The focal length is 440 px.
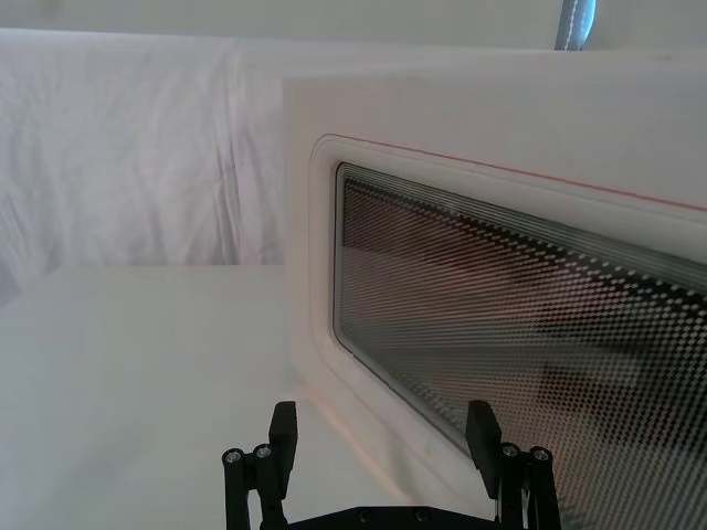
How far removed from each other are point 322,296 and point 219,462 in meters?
0.134

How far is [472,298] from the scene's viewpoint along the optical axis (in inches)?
7.77

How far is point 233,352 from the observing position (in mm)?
425

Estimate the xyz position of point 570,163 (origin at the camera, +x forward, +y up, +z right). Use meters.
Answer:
(0.134, 0.031, 0.066)

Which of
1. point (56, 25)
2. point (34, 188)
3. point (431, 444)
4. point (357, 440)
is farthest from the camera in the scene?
point (56, 25)

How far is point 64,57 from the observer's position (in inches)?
22.55

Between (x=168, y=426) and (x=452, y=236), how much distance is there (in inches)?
10.46

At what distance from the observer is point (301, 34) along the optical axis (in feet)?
2.680

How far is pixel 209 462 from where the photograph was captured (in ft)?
0.986

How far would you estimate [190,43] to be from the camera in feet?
1.915

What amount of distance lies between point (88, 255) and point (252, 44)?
0.399 meters

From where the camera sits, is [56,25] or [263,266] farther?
[56,25]

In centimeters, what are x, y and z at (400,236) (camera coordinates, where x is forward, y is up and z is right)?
(22.7, 1.5, 2.3)

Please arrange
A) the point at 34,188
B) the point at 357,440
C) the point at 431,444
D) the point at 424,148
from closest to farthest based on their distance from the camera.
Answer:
the point at 424,148
the point at 431,444
the point at 357,440
the point at 34,188

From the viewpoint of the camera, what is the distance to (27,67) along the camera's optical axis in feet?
1.879

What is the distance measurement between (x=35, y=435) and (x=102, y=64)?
1.587 feet

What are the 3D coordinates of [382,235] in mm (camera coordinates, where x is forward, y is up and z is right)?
(239, 16, 14)

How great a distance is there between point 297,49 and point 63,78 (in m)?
0.316

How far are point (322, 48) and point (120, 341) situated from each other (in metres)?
0.459

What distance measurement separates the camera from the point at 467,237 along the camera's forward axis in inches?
7.52

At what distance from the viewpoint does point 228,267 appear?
62.0 centimetres

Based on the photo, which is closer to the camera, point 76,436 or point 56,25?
point 76,436

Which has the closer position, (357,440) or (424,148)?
(424,148)
